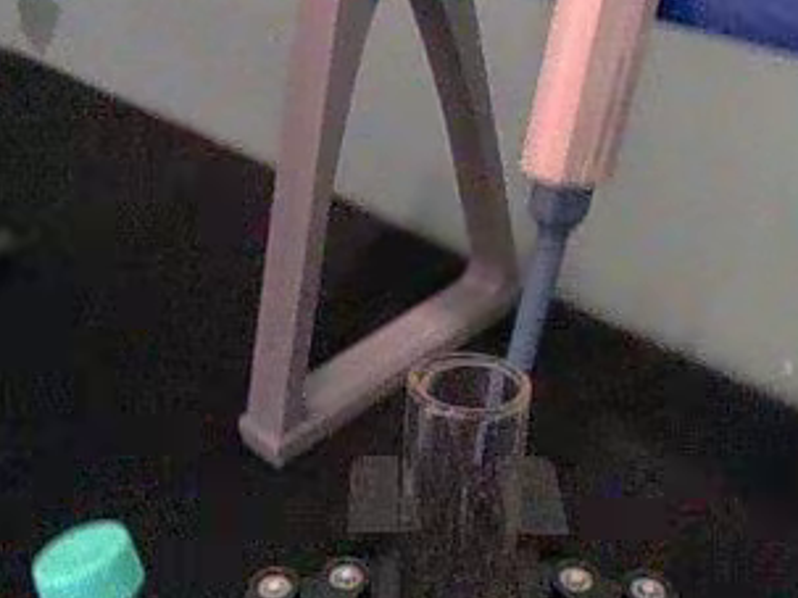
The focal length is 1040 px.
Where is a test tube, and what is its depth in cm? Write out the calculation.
Pixel: (438, 594)
Opposite edges: (401, 522), (517, 532)
Span in pixels = sqrt((517 - 401)^2 + (532 - 522)^2) = 116 px
Real span: about 1.6 cm
Distance = focal length * real span / span in pixels = 1040 * 1.6 / 116 = 14.3 cm
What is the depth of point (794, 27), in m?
0.264
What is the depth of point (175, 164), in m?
0.673
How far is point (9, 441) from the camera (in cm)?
44.0
